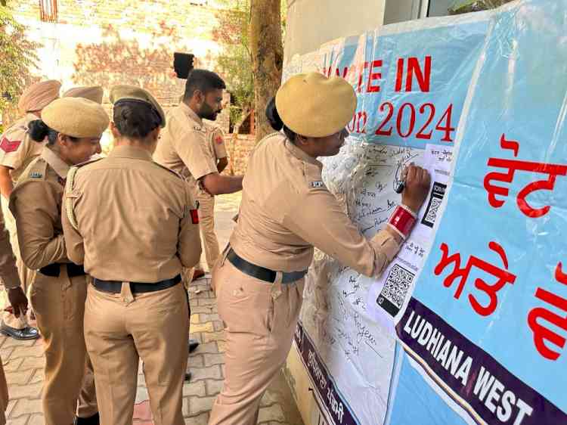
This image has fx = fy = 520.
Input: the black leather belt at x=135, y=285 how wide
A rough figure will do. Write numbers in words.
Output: four centimetres
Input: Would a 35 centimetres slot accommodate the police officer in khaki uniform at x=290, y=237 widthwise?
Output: no
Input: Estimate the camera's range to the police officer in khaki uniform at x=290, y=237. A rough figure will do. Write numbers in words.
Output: one hundred seventy-three centimetres
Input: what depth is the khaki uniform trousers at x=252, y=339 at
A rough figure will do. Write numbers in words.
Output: one hundred eighty-one centimetres
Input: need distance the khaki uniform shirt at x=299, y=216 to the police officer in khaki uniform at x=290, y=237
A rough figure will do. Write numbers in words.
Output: seventeen centimetres
